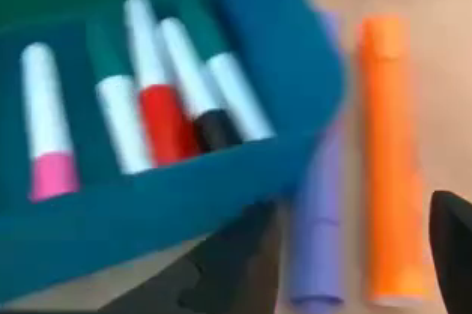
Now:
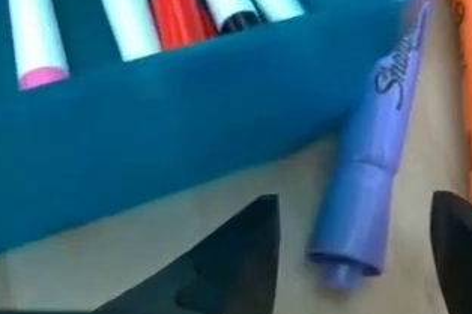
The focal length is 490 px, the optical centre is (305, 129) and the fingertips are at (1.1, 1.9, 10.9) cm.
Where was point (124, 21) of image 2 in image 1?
[118, 117]
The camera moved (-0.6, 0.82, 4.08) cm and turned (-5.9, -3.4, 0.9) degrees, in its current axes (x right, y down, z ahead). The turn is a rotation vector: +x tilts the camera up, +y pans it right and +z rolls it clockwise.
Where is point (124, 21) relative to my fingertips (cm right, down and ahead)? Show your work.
Same point in image 1: (118, 117)
Lens distortion: small
Without the rotation = (118, 117) rotated by (5.9, 3.4, -0.9) degrees = (149, 70)
Shift in y = 70 − 21 = 49 px
Pixels from centre = 70 − 129 = -59 px
Depth = (focal length × move down − pixels from centre × move ahead) / shift = (490 × 0.82 − (-59) × 4.08) / 49 = (401.8 − (-240.72)) / 49 = 642.52 / 49 = 13.1 cm
Right of the camera = (x − centre x) × depth / focal length = (124 − 305) × 13.1 / 490 = -4.8 cm
Down from the camera = (y − centre y) × depth / focal length = (21 − 129) × 13.1 / 490 = -2.9 cm
Offset = (right, down, depth) − fingertips = (-4.8, -2.9, 13.1) − (1.1, 1.9, 10.9) = (-5.9, -4.8, 2.2) cm
Would closing now pinch that exact spot? no
